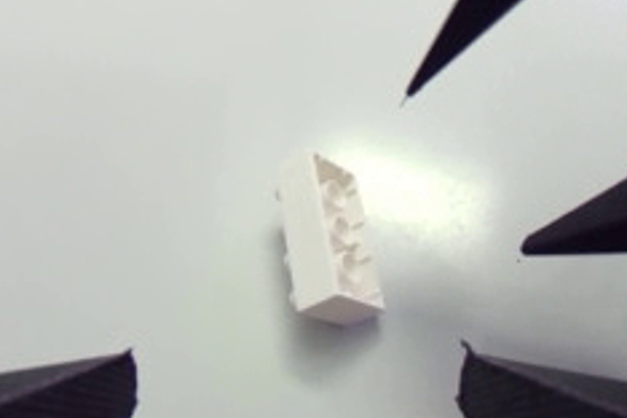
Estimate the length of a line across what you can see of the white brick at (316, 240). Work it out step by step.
Physical size: about 3.1 cm
Opposite edges: (284, 246), (363, 233)
Size in the image = sqrt((363 - 284)^2 + (246 - 233)^2) = 80 px
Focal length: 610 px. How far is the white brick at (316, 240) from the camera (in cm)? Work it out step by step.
Depth = focal length * physical size / size in the image = 610 * 3.1 / 80 = 23.6 cm
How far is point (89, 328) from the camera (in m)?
0.243
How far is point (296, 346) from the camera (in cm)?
23.5
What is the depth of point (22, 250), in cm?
26.3
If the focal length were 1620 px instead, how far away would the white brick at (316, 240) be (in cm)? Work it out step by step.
Depth = focal length * physical size / size in the image = 1620 * 3.1 / 80 = 62.8 cm
